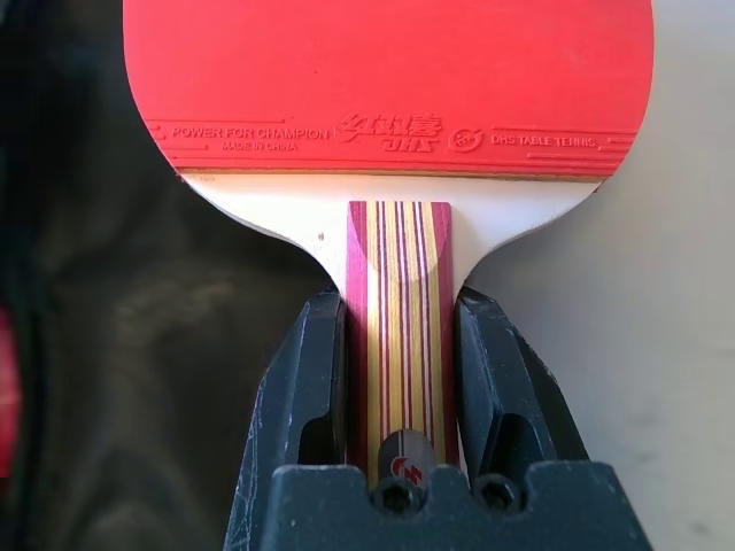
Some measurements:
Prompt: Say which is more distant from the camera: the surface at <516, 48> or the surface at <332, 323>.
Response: surface at <516, 48>

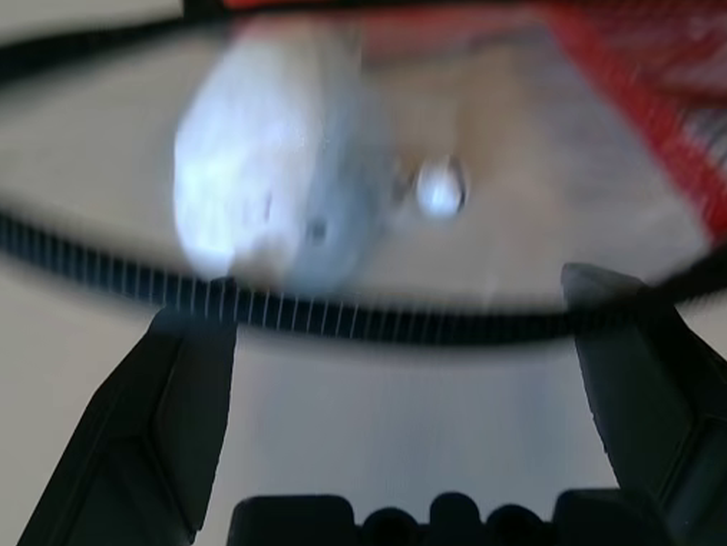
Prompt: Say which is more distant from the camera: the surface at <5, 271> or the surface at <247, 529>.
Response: surface at <5, 271>

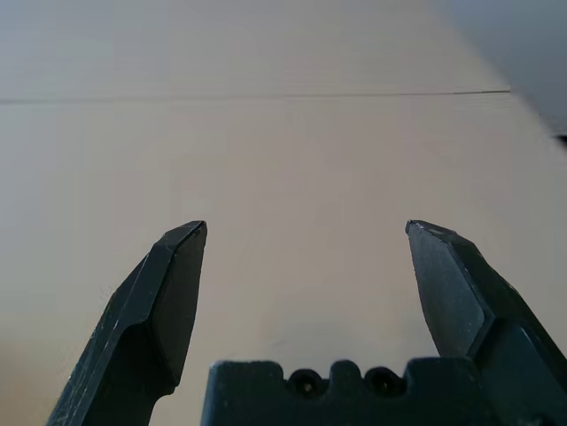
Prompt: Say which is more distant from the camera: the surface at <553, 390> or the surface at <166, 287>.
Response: surface at <166, 287>

